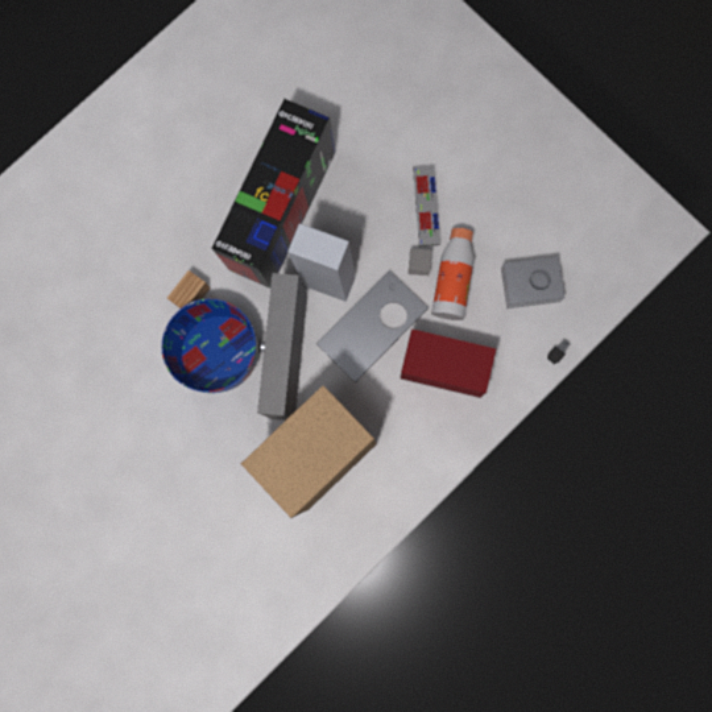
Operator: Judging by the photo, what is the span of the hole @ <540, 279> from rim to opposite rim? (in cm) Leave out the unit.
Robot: 2.8
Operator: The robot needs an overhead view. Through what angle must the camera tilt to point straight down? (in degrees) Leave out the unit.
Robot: 8
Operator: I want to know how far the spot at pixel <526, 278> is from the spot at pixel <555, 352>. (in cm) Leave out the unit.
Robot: 10.5
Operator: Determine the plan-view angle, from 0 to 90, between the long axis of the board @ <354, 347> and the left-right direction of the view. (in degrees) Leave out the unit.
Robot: 45
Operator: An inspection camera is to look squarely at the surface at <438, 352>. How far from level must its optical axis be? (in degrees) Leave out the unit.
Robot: 90
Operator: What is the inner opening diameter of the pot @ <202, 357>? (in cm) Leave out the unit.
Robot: 11.6
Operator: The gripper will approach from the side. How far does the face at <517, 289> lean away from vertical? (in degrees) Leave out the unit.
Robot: 90
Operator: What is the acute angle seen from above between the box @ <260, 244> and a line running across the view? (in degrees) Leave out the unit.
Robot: 66
